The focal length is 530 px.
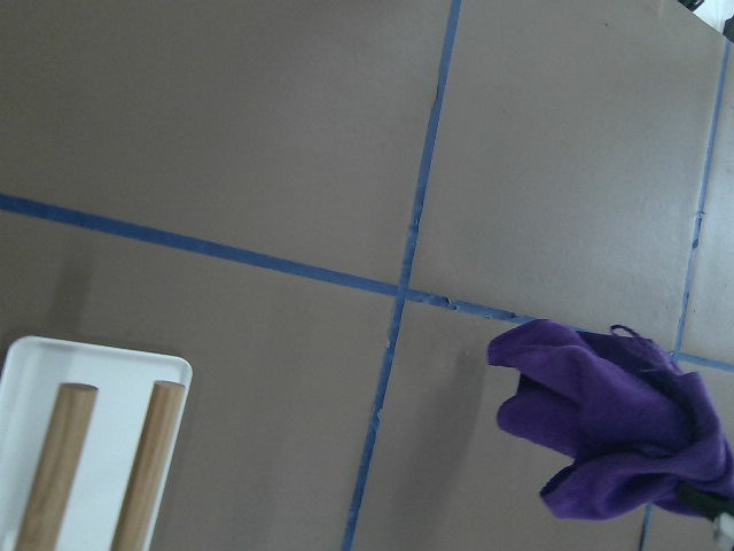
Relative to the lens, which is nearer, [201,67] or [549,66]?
[201,67]

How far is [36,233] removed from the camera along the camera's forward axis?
32.4cm

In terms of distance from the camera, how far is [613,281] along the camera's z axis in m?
0.578

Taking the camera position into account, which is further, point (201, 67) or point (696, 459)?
point (201, 67)

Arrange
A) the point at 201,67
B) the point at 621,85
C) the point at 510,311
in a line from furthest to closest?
the point at 621,85
the point at 510,311
the point at 201,67

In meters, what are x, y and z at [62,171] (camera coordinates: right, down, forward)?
(-0.188, -0.066, 0.329)

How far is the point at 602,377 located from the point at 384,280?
0.178 meters

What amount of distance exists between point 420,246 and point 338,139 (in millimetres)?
113

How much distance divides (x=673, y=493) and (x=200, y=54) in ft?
1.427

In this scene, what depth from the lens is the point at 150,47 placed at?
0.351 meters

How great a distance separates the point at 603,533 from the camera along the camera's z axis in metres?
0.586

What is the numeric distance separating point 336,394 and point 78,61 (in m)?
0.290

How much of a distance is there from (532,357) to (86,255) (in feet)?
1.004

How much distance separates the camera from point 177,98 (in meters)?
0.360

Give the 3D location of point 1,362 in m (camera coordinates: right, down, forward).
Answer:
(-0.219, 0.050, 0.317)

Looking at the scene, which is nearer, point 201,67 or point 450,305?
point 201,67

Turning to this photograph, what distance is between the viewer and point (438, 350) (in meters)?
0.470

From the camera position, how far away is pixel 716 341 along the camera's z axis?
2.220ft

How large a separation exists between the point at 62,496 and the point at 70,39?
0.877 feet

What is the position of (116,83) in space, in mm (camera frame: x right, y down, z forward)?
(-161, -125, 342)

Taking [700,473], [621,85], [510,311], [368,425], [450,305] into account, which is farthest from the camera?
[621,85]

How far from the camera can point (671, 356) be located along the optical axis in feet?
2.075

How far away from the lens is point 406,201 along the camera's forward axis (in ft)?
1.472
